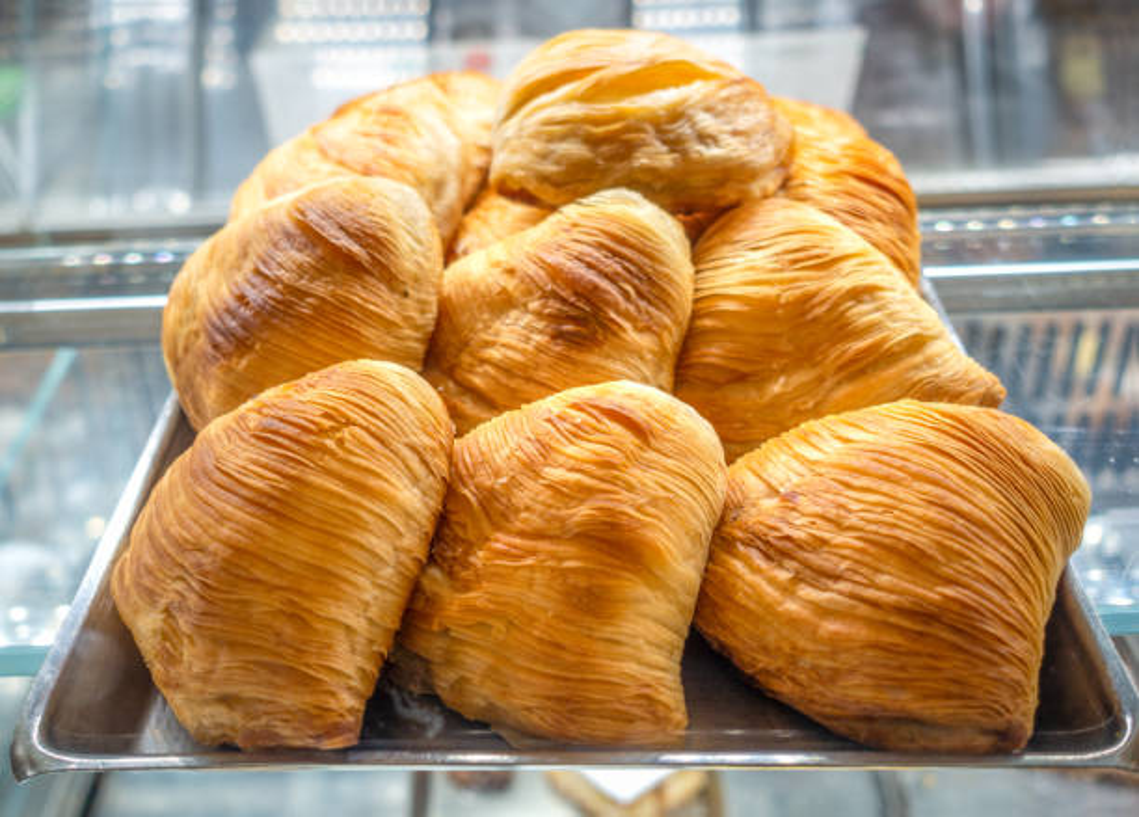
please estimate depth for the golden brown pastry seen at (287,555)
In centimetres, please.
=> I'd estimate 45.7 cm.
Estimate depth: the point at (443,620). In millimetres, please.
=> 472 mm or so.
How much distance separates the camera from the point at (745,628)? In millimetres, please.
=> 474 mm.
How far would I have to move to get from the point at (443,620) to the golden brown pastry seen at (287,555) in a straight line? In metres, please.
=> Somewhere around 0.052 m.
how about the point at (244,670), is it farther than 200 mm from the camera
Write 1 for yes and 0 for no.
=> 1
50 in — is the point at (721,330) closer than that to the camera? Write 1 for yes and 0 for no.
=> 1
